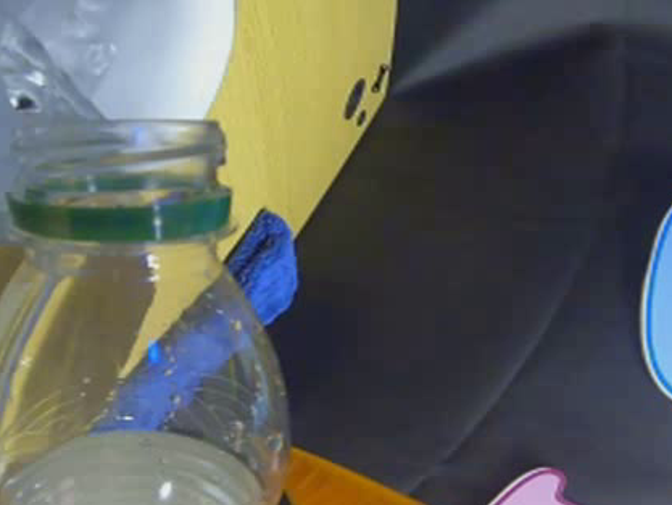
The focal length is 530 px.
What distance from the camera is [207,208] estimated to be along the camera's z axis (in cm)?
8.3

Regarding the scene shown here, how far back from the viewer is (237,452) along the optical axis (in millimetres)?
89

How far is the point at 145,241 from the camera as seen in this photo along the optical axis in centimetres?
7.7

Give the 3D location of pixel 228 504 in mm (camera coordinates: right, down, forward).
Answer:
(-16, 53, 88)

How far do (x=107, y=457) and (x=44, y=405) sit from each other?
1.5cm

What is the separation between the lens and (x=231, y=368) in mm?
89

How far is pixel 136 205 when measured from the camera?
7.5 cm

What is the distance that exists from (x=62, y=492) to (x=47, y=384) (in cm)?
2.3

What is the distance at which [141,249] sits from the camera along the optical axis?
79 millimetres

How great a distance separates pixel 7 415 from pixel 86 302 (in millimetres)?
28

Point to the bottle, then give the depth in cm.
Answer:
(126, 421), 7.8 cm

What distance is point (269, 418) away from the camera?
0.10 m

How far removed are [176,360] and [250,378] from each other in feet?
0.05

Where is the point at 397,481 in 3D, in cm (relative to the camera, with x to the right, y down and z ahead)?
(6.7, 20.6, 40.7)

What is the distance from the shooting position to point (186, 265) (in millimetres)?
84
